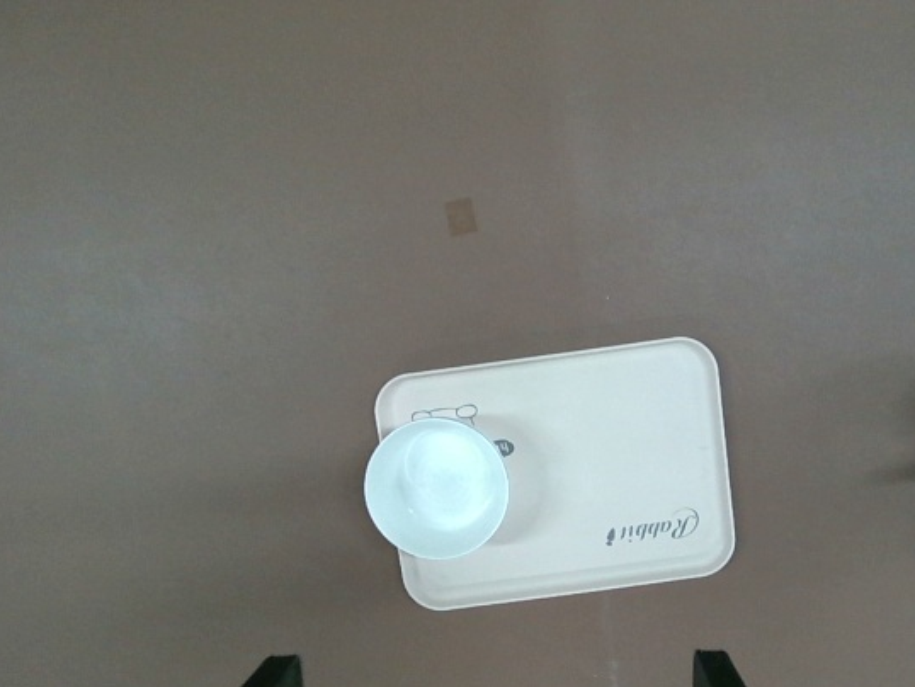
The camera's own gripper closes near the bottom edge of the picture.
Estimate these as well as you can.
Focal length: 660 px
Q1. is it lined up with the white bowl at 437,475 within 0.04 metres or not
A1. no

Q2. How much reach is still needed along the approach axis to get level with the white bowl at 437,475? Measure in metres. A rough figure will do. Number only.
A2. 0.42

